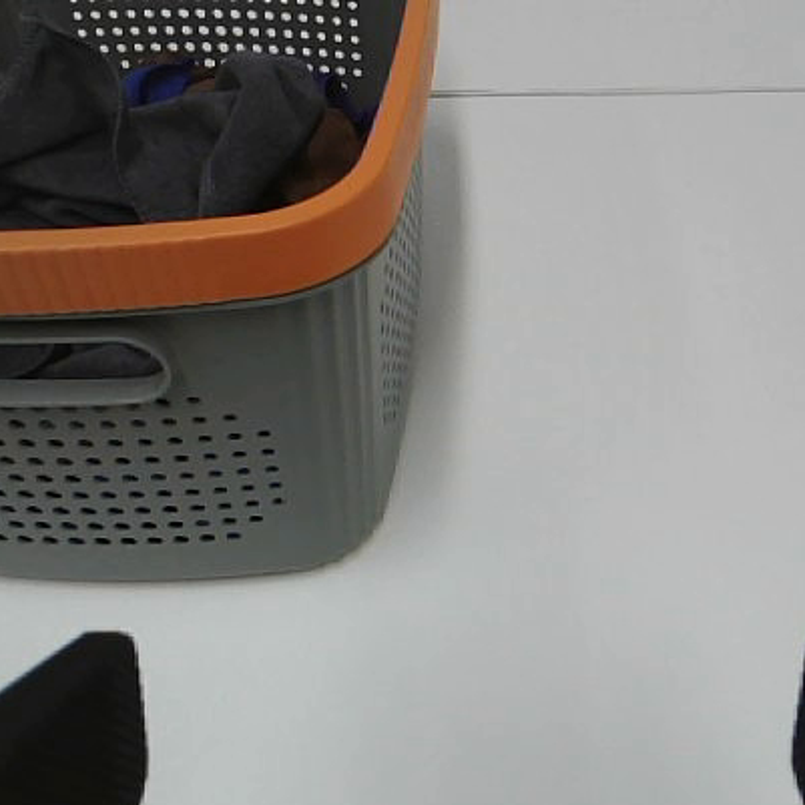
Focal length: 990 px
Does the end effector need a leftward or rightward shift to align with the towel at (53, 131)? left
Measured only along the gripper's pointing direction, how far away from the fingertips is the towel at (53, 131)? About 37.9 centimetres.
